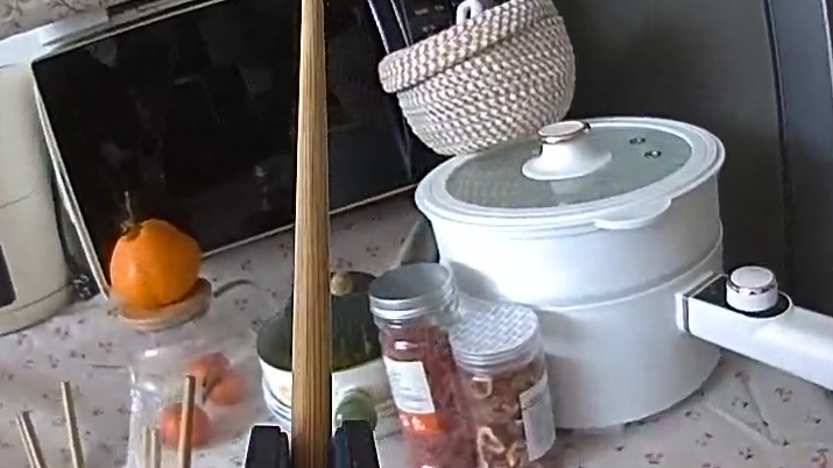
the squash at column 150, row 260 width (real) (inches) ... 3.0
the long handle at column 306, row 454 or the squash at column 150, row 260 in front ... long handle
